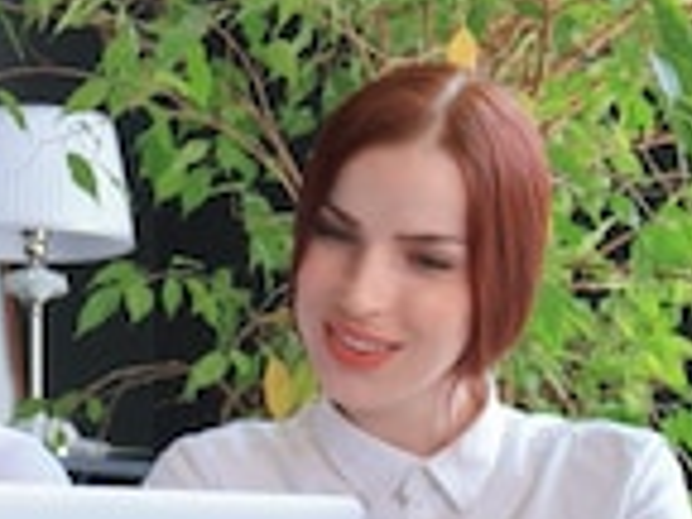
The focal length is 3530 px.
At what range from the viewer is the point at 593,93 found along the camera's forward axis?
12.5ft

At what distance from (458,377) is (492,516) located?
12 cm

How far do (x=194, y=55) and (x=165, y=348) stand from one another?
8.64ft

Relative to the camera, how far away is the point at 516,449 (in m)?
2.96

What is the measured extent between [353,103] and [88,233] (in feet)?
9.83

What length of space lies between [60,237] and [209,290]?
5.74 ft

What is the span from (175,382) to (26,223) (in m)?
0.76

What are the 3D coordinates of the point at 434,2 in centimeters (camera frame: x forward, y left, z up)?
(384, -9, 28)

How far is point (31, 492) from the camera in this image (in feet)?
6.54

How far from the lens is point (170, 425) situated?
648 cm

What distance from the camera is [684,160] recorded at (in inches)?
160

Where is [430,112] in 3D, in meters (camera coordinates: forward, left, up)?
(2.90, -0.07, 0.12)

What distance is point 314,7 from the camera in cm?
390

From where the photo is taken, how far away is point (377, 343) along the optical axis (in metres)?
2.87

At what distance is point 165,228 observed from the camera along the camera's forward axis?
657 centimetres

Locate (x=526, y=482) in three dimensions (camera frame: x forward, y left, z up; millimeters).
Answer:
(2935, -149, -185)

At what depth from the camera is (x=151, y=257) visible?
21.5 ft
